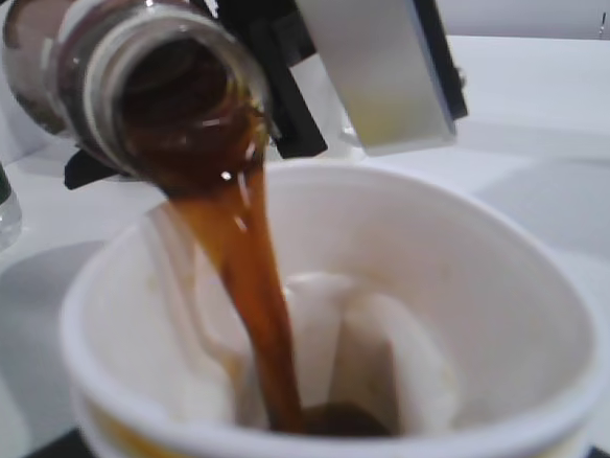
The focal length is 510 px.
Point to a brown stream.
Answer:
(258, 297)

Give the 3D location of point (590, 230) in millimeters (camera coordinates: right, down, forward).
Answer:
(141, 1, 256)

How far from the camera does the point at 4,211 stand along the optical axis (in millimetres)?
280

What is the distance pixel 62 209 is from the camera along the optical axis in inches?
12.45

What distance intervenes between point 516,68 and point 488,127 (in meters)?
0.14

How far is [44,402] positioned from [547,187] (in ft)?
0.88

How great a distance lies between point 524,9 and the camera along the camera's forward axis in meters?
0.62

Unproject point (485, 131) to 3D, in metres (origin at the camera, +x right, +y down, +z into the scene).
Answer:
(0.127, -0.069, 0.363)

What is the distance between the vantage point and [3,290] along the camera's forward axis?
0.25 metres

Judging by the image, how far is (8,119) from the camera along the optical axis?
0.38 metres

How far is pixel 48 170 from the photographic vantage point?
363 millimetres

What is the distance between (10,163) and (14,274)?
154 millimetres

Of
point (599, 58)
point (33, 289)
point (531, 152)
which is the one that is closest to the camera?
point (33, 289)

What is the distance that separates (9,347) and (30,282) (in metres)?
0.04

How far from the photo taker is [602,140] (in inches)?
13.27

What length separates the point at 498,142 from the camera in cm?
34.6

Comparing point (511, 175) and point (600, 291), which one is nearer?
point (600, 291)

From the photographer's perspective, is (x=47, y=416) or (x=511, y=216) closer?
(x=47, y=416)
